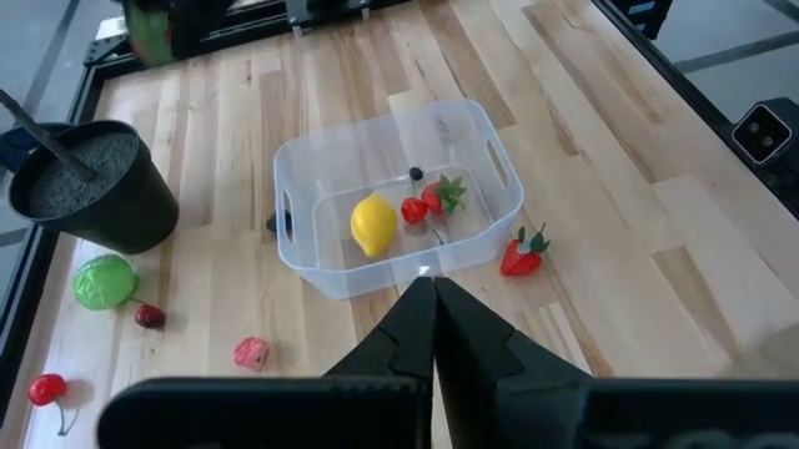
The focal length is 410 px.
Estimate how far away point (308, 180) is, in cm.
43.9
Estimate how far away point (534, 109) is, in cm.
45.3
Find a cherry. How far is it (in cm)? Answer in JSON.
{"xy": [49, 389], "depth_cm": 33.8}
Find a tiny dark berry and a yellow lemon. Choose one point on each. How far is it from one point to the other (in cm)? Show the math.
Tiny dark berry: at (415, 176), depth: about 41.4 cm
Yellow lemon: at (372, 225), depth: about 35.8 cm
Offset in the image plane: about 6.4 cm
Depth offset = 41.4 - 35.8 = 5.6 cm
Distance = sqrt(offset in the image plane^2 + depth offset^2) = sqrt(6.4^2 + 5.6^2) = 8.5 cm
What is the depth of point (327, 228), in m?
0.401
